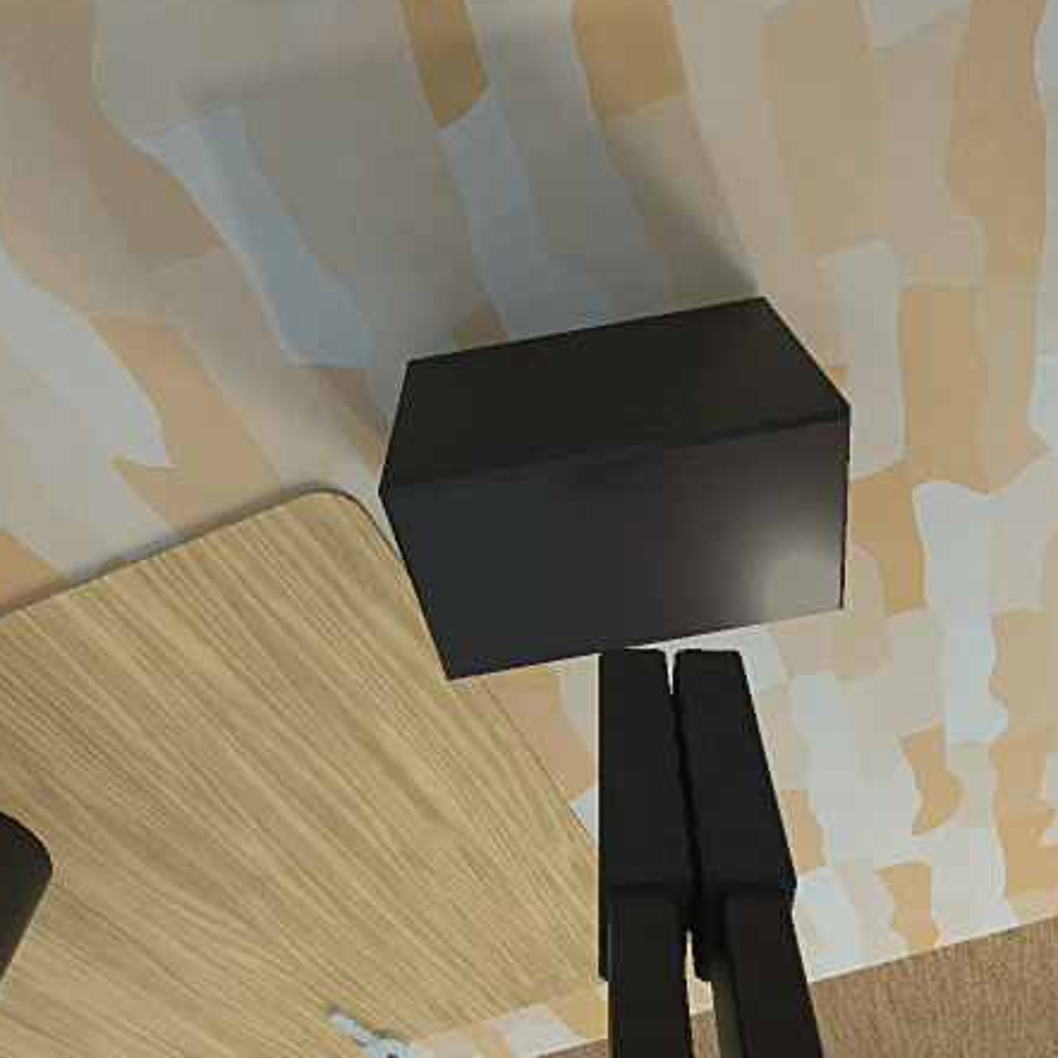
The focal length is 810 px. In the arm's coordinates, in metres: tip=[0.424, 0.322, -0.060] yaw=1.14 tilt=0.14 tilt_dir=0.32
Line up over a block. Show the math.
Block: pixel (618, 487)
Going straight down, the gripper lands at: (634, 551)
Offset right in the picture: about -0.003 m
Offset up in the picture: about 0.013 m
Picture right, in the arm's axes = (cos(yaw), sin(yaw)) = (cos(1.14), sin(1.14)) = (0.418, 0.909)
Picture up, in the arm's axes = (-sin(yaw), cos(yaw)) = (-0.909, 0.418)
Move = offset right * picture right + offset up * picture up = -0.003 * (0.418, 0.909) + 0.013 * (-0.909, 0.418) = (-0.013, 0.003) m
Target = tip + move = (0.424, 0.322) + (-0.013, 0.003) = (0.411, 0.325) m
Length of the move = sqrt((-0.013)^2 + 0.003^2) = 0.013 m
Lined up to begin with (within 0.02 m)? 0.013 < 0.02, so yes
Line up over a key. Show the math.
Key: pixel (372, 1040)
Going straight down, the gripper lands at: (634, 551)
Offset right in the picture: about -0.094 m
Offset up in the picture: about -0.280 m
Picture right, in the arm's axes = (cos(yaw), sin(yaw)) = (cos(1.14), sin(1.14)) = (0.418, 0.909)
Picture up, in the arm's axes = (-sin(yaw), cos(yaw)) = (-0.909, 0.418)
Move = offset right * picture right + offset up * picture up = -0.094 * (0.418, 0.909) + (-0.280) * (-0.909, 0.418) = (0.215, -0.202) m
Target = tip + move = (0.424, 0.322) + (0.215, -0.202) = (0.639, 0.120) m
Length of the move = sqrt(0.215^2 + (-0.202)^2) = 0.295 m
Lined up to begin with (within 0.02 m)? 0.295 >= 0.02, so no
